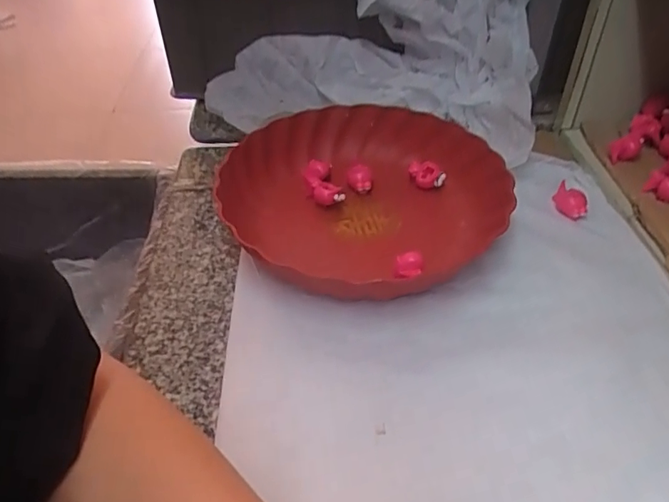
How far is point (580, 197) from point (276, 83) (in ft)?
1.123

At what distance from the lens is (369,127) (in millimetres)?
535

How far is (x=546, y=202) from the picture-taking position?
484 mm

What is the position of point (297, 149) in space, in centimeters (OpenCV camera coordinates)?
(-3.5, -9.8, 50.8)

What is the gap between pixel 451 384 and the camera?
1.142ft

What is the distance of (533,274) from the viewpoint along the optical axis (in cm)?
41.2

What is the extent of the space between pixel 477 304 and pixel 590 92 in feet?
0.931

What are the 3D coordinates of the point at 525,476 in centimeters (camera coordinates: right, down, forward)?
(11.0, 13.0, 30.3)

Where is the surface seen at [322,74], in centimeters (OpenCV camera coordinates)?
(-1.2, -18.7, 55.8)

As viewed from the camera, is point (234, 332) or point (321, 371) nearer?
point (321, 371)

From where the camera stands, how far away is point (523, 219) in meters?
0.465

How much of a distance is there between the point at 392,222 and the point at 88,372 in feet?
0.937

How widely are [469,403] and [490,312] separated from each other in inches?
3.06

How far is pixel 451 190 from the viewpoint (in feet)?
1.598

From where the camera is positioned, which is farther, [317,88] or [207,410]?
[317,88]

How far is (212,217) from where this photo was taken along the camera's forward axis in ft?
1.660

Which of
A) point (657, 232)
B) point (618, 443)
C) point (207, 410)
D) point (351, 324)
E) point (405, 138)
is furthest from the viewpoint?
point (405, 138)

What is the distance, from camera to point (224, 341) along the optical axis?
39.3cm

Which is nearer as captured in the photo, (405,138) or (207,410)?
(207,410)

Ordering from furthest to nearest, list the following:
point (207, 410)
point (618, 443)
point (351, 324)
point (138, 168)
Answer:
1. point (138, 168)
2. point (351, 324)
3. point (207, 410)
4. point (618, 443)

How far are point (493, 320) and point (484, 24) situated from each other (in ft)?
0.972

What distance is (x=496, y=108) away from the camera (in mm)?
519

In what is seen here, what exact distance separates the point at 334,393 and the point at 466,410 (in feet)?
0.280
